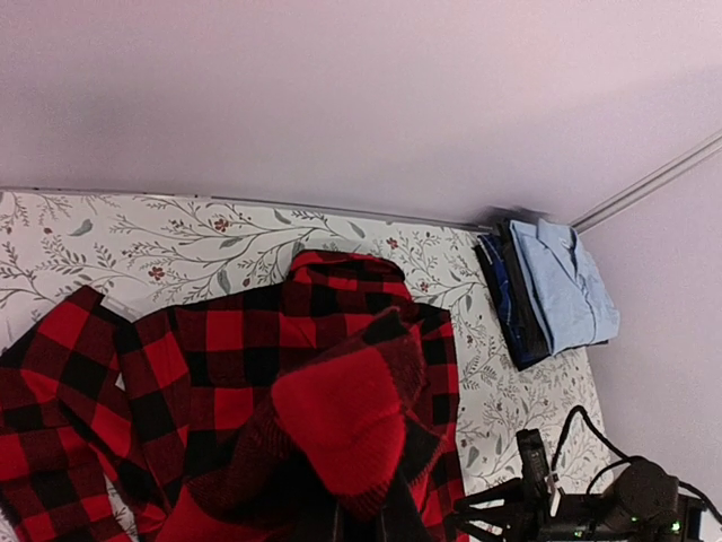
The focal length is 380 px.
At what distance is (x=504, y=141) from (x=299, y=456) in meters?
0.470

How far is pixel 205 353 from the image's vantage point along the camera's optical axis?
332mm

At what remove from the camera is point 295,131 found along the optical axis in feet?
1.179

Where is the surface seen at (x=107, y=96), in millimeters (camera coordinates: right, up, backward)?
(-205, 138, -249)

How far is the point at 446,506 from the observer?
0.208 ft

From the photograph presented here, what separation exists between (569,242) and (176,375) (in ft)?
2.167

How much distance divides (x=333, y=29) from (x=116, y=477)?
1.290 ft

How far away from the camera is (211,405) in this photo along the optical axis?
0.317m

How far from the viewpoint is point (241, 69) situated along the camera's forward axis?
272mm

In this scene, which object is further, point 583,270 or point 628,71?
point 583,270

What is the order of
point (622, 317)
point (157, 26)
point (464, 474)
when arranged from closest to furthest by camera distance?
1. point (157, 26)
2. point (464, 474)
3. point (622, 317)

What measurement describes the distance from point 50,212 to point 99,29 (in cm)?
20.1

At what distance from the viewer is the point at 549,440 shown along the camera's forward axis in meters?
0.558

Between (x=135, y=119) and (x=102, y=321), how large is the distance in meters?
0.181

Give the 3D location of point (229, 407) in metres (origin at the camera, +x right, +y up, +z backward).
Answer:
(-0.119, -0.131, -0.327)

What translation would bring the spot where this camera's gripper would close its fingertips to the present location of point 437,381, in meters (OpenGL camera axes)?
(0.097, -0.089, -0.355)

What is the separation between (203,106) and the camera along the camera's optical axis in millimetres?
296

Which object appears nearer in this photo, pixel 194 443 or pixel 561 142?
pixel 194 443

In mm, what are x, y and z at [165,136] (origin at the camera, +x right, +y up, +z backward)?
(-179, 120, -313)

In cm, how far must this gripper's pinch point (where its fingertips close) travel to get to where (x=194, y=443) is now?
26.5

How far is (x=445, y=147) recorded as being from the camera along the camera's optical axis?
44.2cm

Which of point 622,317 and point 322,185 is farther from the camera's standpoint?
point 622,317

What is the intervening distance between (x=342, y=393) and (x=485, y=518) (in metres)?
0.361

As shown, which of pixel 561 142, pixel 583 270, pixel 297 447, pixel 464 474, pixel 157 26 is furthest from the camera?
pixel 583 270

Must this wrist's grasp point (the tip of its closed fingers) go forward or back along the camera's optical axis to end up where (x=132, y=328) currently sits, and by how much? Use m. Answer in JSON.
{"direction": "forward", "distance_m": 0.197}

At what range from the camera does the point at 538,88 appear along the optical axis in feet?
1.184

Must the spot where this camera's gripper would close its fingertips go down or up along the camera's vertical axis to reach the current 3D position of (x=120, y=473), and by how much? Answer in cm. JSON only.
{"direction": "down", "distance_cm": 11.7}
